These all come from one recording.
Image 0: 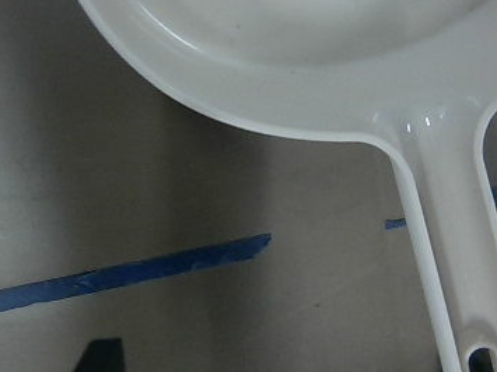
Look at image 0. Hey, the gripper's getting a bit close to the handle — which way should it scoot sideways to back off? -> left
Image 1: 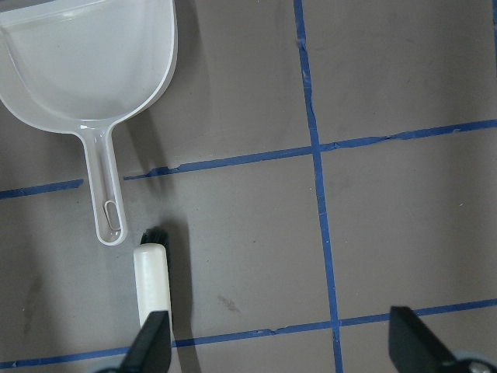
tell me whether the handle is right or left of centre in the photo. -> left
